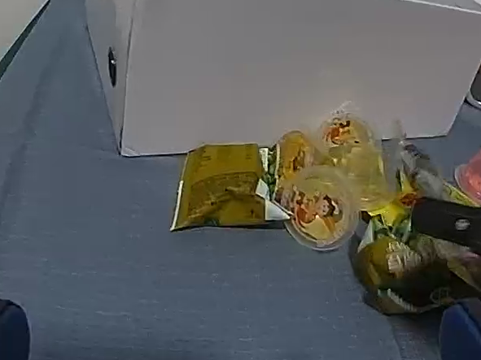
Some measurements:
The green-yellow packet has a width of 54 millimeters.
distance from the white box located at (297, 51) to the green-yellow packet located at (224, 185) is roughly 96 millimeters
